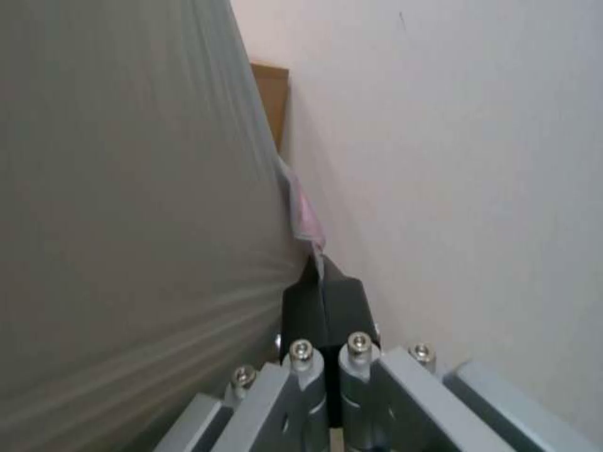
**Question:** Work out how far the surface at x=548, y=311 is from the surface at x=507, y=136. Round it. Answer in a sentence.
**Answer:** As the crow flies, the surface at x=548, y=311 to the surface at x=507, y=136 is 23 cm.

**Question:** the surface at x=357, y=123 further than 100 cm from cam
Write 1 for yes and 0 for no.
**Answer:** 0

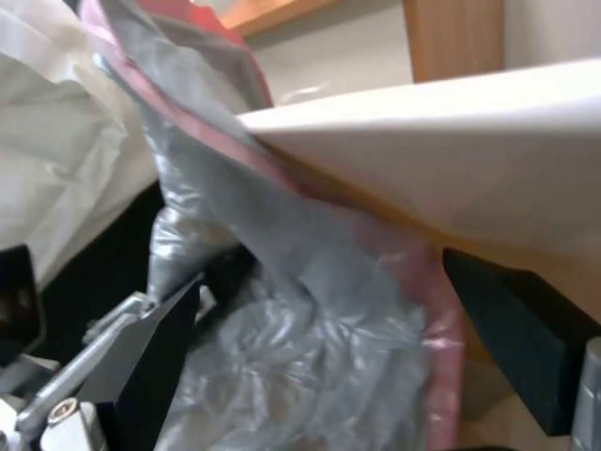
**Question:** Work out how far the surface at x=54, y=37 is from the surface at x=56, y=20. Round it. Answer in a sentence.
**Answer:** As the crow flies, the surface at x=54, y=37 to the surface at x=56, y=20 is 2 cm.

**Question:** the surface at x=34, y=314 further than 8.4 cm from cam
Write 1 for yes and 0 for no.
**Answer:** 1

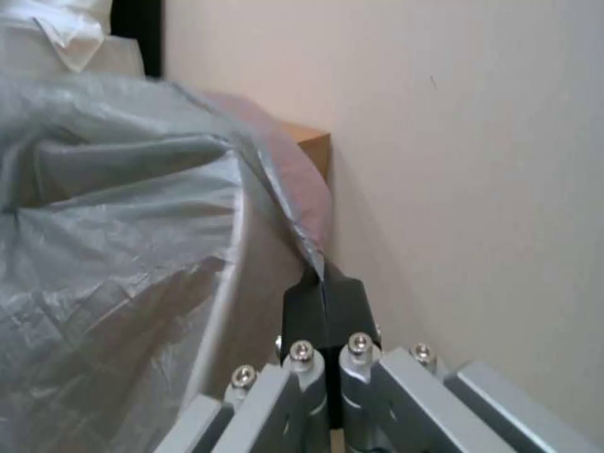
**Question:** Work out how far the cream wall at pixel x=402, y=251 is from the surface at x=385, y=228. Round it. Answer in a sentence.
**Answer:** As the crow flies, the cream wall at pixel x=402, y=251 to the surface at x=385, y=228 is 5 cm.

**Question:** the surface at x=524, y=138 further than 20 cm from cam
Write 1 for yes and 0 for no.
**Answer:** 1

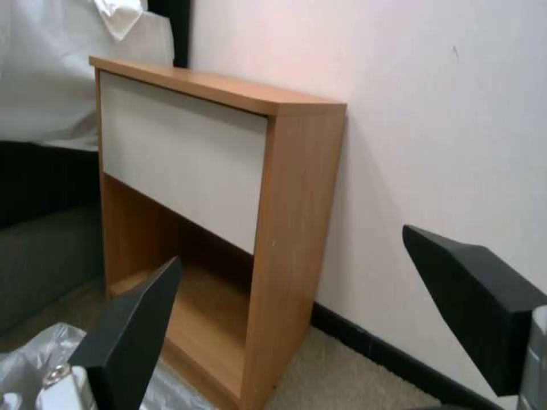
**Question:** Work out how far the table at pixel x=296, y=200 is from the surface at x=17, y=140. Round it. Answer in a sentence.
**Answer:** As the crow flies, the table at pixel x=296, y=200 to the surface at x=17, y=140 is 49 cm.

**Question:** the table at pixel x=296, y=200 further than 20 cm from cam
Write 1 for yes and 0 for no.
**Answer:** 1

